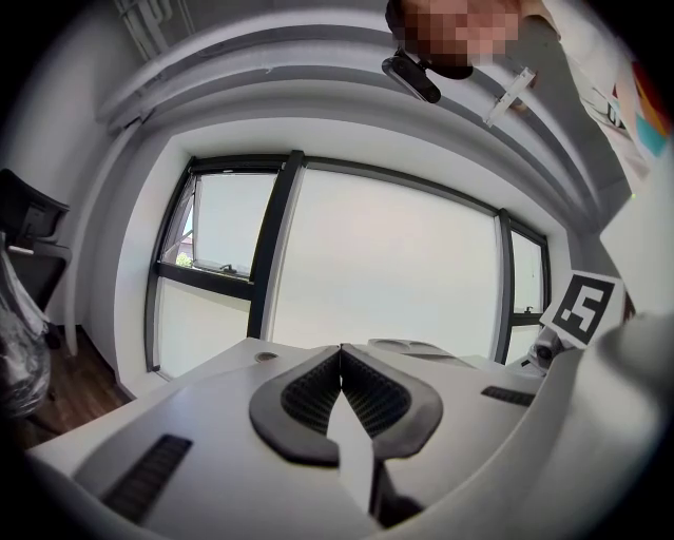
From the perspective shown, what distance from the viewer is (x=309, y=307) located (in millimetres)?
819

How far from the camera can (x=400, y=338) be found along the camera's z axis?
2.699 feet

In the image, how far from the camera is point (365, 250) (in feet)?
2.853

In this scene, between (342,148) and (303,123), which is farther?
(342,148)

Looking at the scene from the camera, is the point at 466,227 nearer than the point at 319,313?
No

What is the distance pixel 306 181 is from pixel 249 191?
1.268 feet

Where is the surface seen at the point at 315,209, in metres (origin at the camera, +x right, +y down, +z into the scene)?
(-0.122, -0.353, 0.885)

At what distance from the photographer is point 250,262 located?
1.023m

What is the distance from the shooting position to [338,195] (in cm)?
90.4

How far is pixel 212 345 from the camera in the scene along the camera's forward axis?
0.782 meters

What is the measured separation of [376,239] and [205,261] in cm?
128.6

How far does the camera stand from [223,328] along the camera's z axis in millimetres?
800

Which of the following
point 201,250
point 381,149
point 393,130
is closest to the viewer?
point 393,130

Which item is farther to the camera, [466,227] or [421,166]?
[466,227]

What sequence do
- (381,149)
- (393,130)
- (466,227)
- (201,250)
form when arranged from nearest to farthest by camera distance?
(393,130) < (381,149) < (466,227) < (201,250)

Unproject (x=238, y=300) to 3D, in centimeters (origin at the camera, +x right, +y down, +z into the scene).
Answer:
(-56.5, 17.4, 82.6)

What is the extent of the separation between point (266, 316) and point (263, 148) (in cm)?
101.5

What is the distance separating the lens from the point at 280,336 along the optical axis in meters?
0.788

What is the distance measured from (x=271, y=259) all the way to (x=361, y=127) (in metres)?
0.790

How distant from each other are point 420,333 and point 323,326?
562 mm

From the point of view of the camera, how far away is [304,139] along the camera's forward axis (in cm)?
73.8

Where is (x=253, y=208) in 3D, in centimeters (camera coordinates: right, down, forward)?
(-53.5, -39.7, 91.8)

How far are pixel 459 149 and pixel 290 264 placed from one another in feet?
3.761
